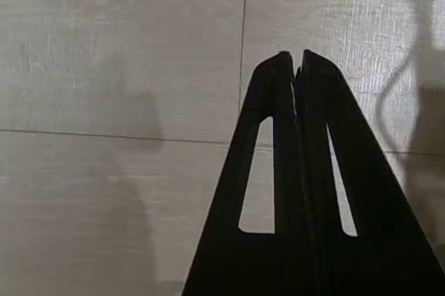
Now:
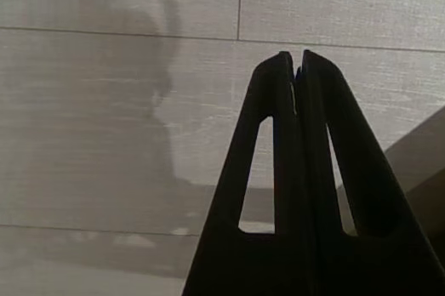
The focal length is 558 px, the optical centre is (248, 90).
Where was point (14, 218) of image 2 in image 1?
out of view
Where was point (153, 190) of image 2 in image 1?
[161, 279]
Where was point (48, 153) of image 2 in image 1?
[73, 243]
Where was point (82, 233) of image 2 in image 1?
out of view
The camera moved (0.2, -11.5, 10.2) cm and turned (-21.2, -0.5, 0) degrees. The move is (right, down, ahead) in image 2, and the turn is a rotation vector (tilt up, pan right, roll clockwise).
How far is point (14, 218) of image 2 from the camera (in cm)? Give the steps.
Match in image 1: out of view, so can't triangulate
Depth by eye: about 51.8 cm
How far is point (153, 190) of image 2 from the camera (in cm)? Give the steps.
Match in image 1: (161, 279)
Lens distortion: small
Corrected for the turn = (161, 279) rotated by (21.2, 0.5, 0) degrees = (170, 66)
Disparity in y = 66 - 190 = -124 px
Pixels from centre = 66 - 90 = -24 px
Depth = (focal length * move down - pixels from centre * move ahead) / disparity = (558 * (-11.5) - (-24) * 10.2) / (-124) = (-6417 - (-244.8)) / (-124) = -6172.2 / (-124) = 49.8 cm
